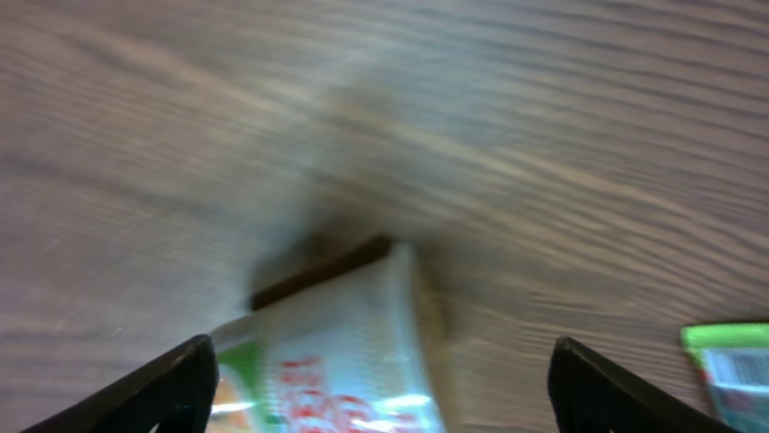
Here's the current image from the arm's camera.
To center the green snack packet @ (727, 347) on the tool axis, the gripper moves 20.3 cm right and 9.4 cm down.
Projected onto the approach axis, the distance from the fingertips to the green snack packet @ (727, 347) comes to 10.4 cm.
